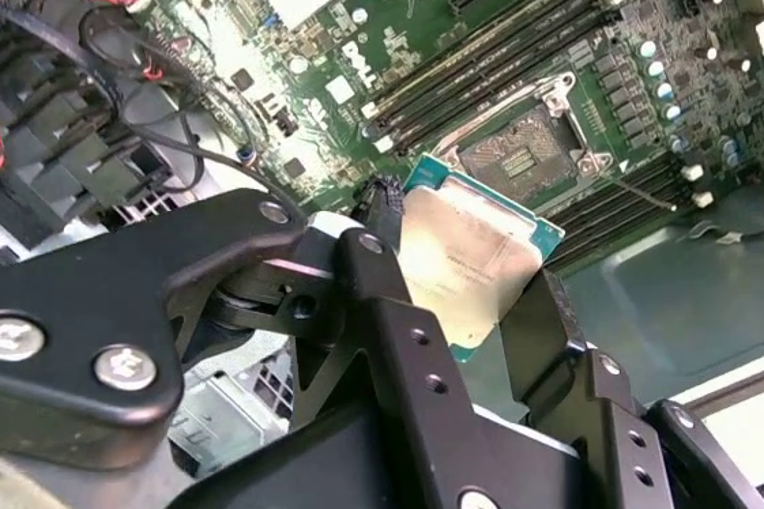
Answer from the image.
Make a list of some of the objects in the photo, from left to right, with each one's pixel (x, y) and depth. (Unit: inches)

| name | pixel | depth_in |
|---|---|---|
| black cable | [86, 29] | 11.4 |
| black cable | [279, 192] | 13.5 |
| black RAM slot | [529, 63] | 12.2 |

